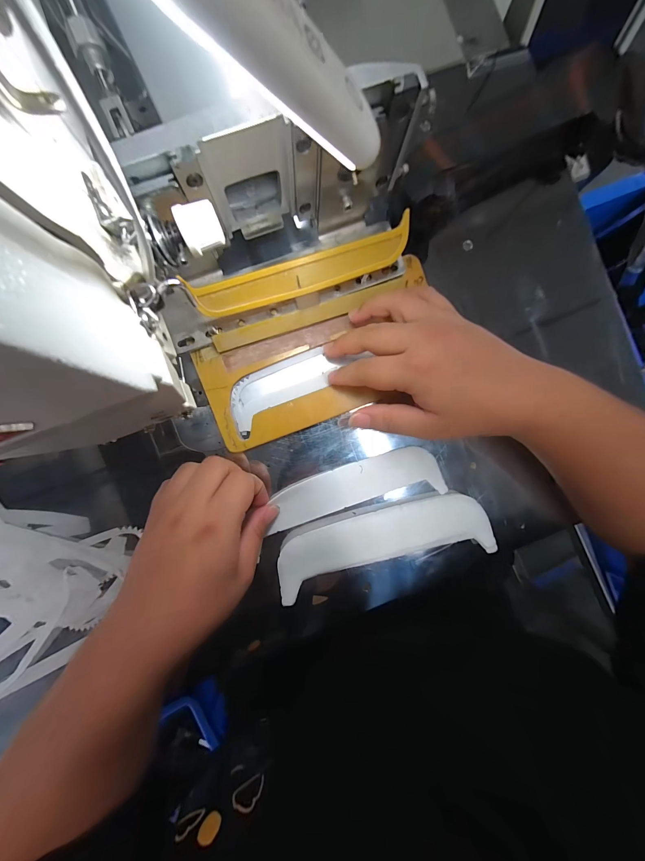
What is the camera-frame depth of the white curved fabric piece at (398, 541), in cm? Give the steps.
Edge pixels: (276, 569), (486, 514)
Physical span across the view ≈ 20.0 cm
Span in pixels = √((486 - 276)² + (569 - 514)²) = 217 px
Focal length ≈ 300 px
Depth = focal length · physical span / span in pixels = 300 · 20.0 / 217 = 27.6 cm
